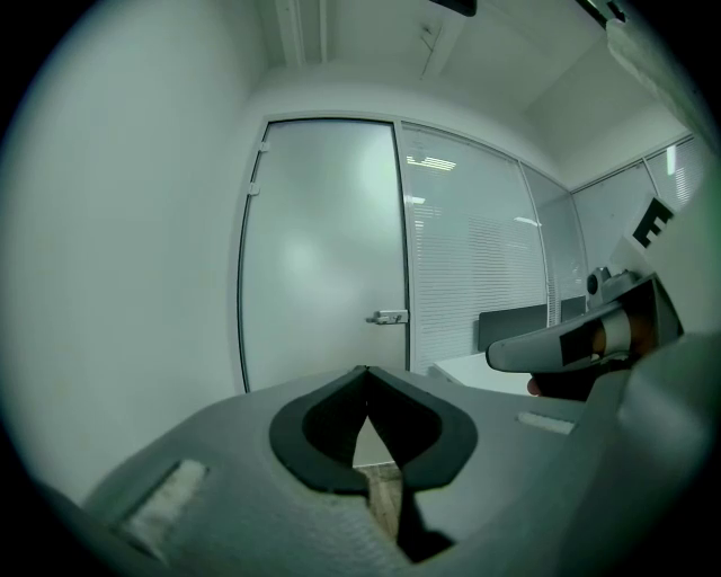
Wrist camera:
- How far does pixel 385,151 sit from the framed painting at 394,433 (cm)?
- No framed painting in view.
